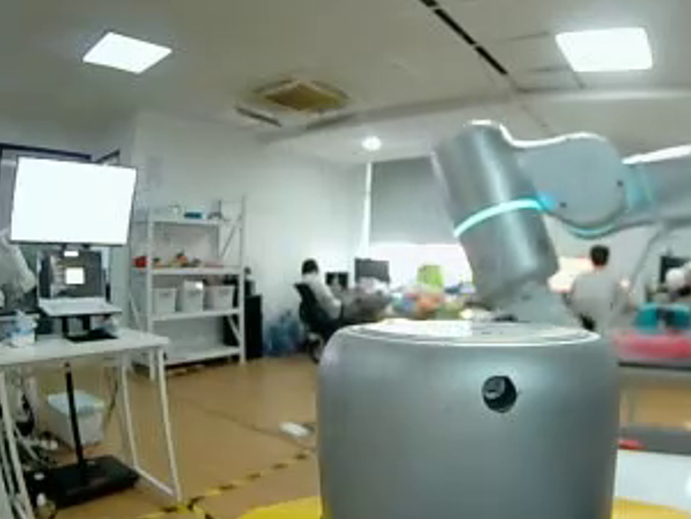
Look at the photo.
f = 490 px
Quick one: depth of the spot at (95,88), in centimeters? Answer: Looks like 401.3 cm.
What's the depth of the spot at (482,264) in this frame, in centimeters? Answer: Its depth is about 49.3 cm.
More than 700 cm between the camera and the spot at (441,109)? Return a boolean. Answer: false
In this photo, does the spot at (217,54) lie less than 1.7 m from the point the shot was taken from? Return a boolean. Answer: false
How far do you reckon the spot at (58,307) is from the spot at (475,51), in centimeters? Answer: 306.5 cm or so.
